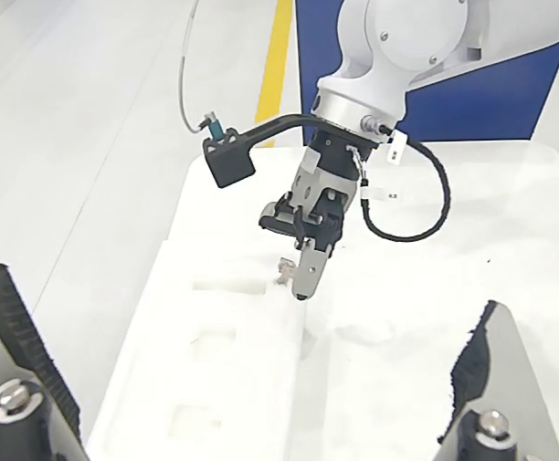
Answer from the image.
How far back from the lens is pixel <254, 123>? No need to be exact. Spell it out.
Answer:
One hundred ninety-one centimetres
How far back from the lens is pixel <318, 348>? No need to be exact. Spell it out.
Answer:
Fifty centimetres
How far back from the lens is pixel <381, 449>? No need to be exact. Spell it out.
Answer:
Forty-two centimetres
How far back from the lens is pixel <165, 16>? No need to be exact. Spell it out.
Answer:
Two hundred seventy-four centimetres
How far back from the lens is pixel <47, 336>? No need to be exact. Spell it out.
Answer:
One hundred twenty-four centimetres
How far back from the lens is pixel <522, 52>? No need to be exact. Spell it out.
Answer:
Thirty-eight centimetres
